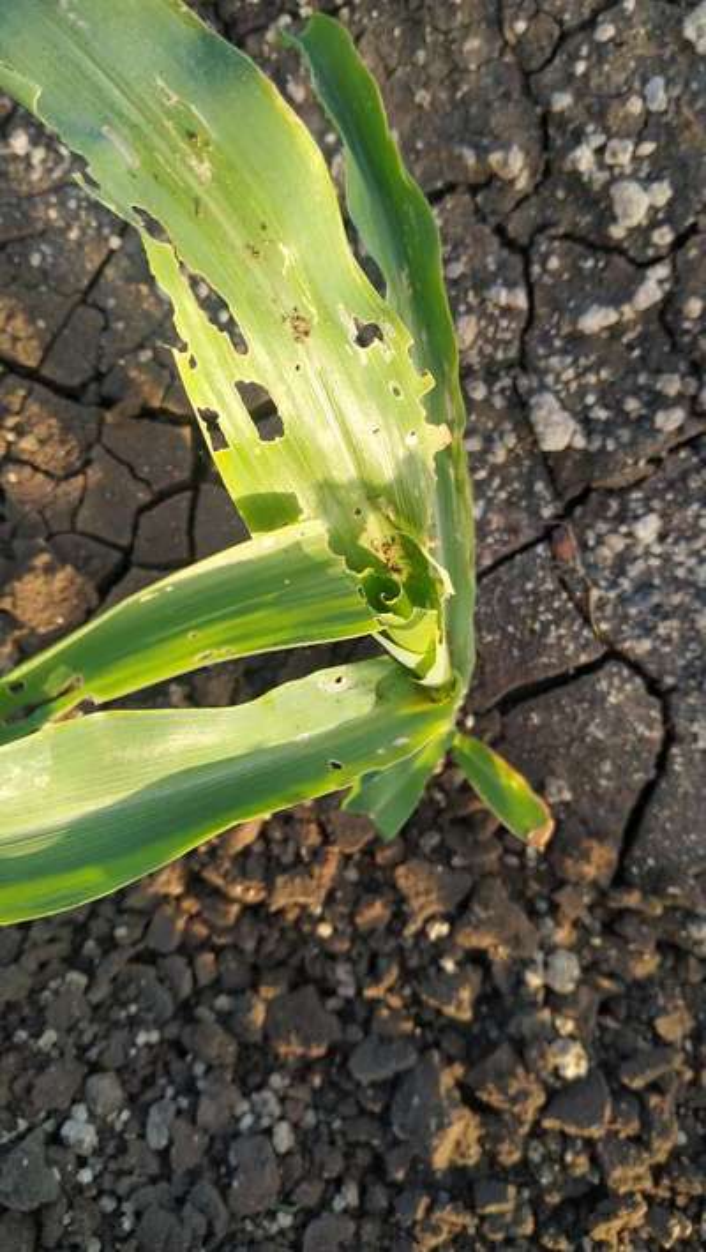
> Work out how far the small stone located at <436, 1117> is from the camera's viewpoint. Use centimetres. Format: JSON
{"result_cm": 49.1}
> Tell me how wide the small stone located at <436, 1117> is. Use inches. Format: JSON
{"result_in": 0.9}
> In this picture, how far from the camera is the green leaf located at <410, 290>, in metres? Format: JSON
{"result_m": 0.461}
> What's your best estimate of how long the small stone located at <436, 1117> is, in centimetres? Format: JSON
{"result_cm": 3.3}
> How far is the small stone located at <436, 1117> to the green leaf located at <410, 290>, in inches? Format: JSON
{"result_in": 10.0}
